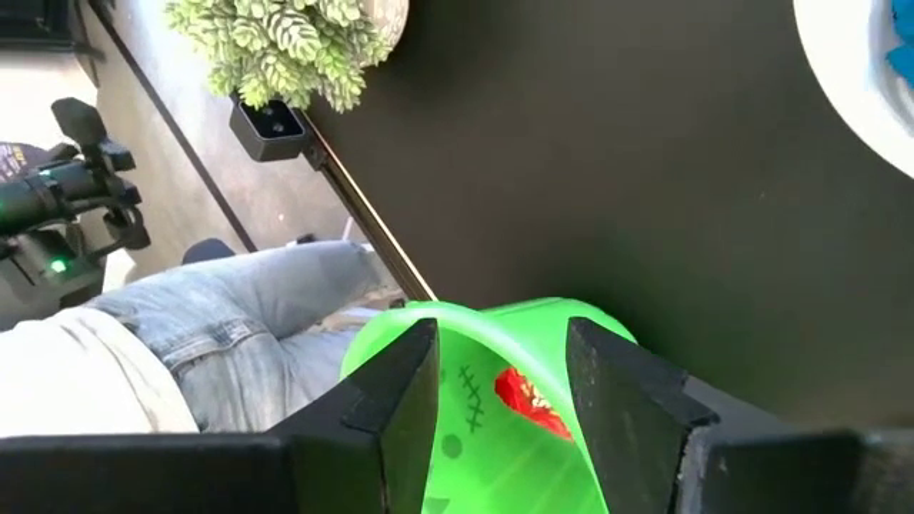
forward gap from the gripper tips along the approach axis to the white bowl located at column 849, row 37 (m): 0.053
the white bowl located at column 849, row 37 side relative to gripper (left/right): right
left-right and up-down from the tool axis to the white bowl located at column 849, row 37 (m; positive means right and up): (0.102, 0.069)
